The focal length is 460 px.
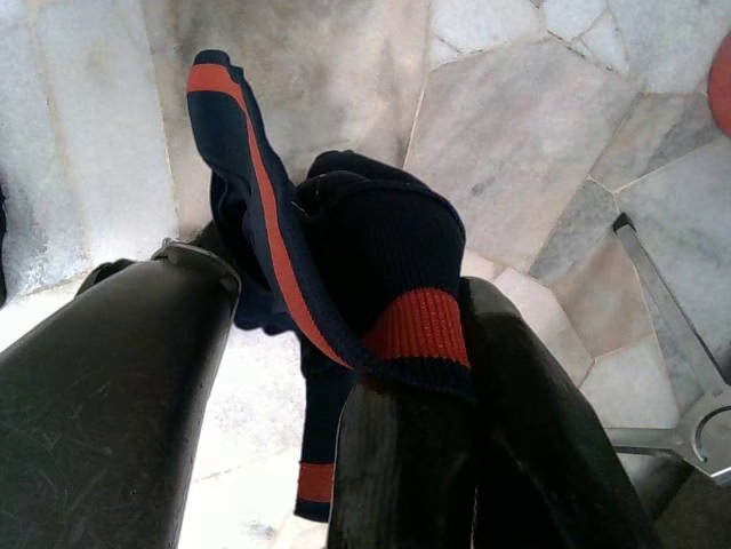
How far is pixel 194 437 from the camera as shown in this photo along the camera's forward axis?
0.135 meters

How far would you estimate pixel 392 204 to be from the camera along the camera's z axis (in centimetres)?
8.9

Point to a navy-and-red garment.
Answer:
[343,262]

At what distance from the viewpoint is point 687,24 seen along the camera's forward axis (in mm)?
668

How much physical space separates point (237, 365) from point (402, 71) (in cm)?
45.4

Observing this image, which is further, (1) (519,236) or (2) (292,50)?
(1) (519,236)

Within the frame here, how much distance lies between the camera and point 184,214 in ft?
1.925

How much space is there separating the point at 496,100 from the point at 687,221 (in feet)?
1.257

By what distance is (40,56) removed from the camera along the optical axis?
1.721 feet

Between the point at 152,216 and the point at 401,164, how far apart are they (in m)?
0.329

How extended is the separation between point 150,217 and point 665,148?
0.748 meters

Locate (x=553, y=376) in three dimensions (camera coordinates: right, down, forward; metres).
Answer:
(0.025, 0.014, 0.062)

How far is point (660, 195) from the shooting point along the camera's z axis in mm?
720

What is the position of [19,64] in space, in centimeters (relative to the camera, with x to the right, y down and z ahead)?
(-39.0, -23.2, 52.3)

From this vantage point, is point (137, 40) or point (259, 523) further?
point (259, 523)

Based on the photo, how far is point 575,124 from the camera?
26.28 inches

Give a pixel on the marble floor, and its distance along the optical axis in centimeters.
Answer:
(537, 126), 65.7 centimeters

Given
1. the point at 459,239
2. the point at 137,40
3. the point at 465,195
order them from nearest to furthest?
the point at 459,239, the point at 137,40, the point at 465,195

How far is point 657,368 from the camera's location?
0.792 meters
